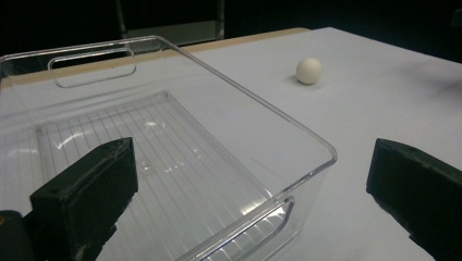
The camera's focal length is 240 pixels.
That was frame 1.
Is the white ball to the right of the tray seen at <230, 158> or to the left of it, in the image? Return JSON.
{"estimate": "right"}
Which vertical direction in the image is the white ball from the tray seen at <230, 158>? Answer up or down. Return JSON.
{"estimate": "up"}
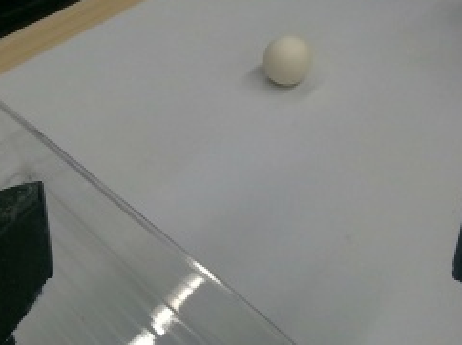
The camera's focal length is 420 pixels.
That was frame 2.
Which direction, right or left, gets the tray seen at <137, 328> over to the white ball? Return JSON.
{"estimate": "right"}
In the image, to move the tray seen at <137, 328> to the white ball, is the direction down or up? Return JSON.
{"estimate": "up"}
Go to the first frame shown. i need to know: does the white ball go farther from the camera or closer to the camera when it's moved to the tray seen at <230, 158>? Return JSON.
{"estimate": "closer"}
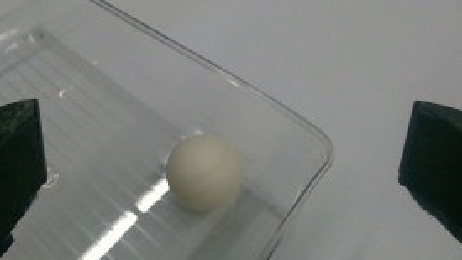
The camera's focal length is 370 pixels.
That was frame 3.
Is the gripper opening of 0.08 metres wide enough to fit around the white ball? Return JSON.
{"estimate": true}
